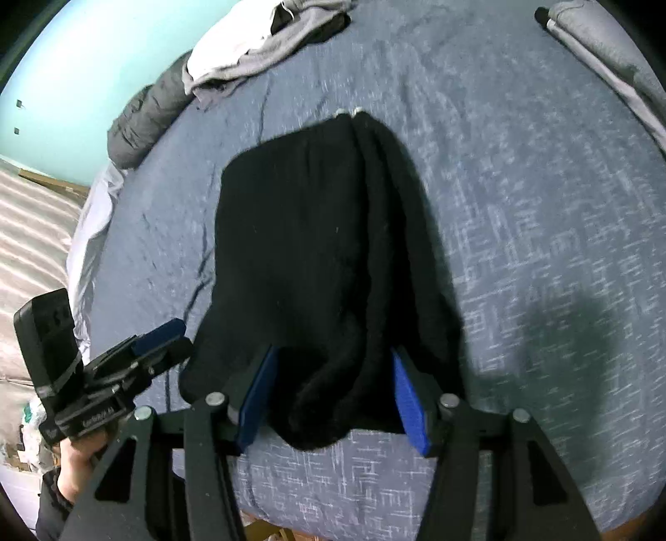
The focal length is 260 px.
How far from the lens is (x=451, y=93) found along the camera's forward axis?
0.19 m

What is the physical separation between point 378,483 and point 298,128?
0.39 metres

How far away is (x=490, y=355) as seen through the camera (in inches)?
5.19

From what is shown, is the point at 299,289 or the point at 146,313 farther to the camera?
the point at 146,313

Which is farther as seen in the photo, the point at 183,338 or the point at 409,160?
the point at 409,160

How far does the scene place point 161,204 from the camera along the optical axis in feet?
1.61

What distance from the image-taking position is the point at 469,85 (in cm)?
17.8

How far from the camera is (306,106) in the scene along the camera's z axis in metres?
0.29

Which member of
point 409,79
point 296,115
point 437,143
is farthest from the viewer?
point 296,115

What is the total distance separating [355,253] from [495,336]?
105mm

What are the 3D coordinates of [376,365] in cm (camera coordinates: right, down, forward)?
(2.4, 4.3, 13.6)

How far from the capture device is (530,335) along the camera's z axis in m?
0.12

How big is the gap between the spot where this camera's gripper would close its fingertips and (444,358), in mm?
66

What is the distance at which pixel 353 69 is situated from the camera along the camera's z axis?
270mm

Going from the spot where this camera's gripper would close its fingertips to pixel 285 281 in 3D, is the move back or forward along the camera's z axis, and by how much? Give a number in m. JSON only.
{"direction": "forward", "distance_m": 0.064}

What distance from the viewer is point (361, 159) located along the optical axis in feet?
0.62

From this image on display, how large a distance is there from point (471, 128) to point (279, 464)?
1.164 ft

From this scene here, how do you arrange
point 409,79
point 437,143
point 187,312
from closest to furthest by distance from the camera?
point 437,143, point 409,79, point 187,312

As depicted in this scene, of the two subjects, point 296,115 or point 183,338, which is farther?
point 296,115

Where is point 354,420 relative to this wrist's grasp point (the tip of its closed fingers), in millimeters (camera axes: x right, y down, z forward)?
(12, 42, 6)

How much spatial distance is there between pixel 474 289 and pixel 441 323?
34 mm

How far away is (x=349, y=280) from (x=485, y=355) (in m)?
0.10

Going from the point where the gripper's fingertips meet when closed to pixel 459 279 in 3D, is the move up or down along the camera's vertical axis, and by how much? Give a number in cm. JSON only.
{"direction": "up", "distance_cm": 4.1}

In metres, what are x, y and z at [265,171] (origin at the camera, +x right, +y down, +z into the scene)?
(-0.069, -0.120, 0.242)

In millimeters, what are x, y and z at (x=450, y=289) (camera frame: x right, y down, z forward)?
(79, 2, 158)

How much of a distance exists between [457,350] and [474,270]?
54 mm

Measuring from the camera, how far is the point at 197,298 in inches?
12.91
